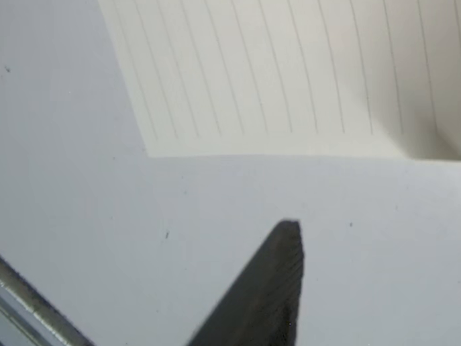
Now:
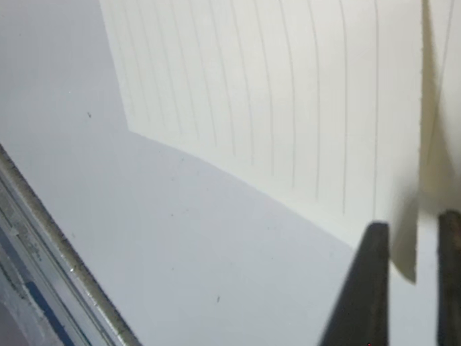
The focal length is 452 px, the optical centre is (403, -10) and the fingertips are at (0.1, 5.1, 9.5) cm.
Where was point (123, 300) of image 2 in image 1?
[41, 277]
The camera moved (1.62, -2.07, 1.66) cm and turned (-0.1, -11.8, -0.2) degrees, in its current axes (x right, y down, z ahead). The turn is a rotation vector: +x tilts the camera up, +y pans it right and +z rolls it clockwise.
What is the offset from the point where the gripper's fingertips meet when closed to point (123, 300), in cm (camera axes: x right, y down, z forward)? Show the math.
Match in image 1: (41, 277)
Lens distortion: small
Without the rotation = (41, 277) rotated by (0.1, 11.8, 0.2) degrees = (173, 239)
Parallax in y = 239 - 300 = -61 px
Pixels from centre = 239 - (-10) = 249 px
Depth = (focal length · move down - pixels from centre · move ahead) / parallax = (452 · (-2.07) - 249 · 1.66) / (-61) = (-935.64 - 413.34) / (-61) = -1348.98 / (-61) = 22.1 cm
Right of the camera ≈ -13.8 cm
Down from the camera ≈ 14.2 cm
From the fingertips = (right, down, depth) - fingertips = (-13.8, 14.2, 22.1) - (0.1, 5.1, 9.5) = (-13.9, 9.1, 12.6) cm
Between the fingers? no
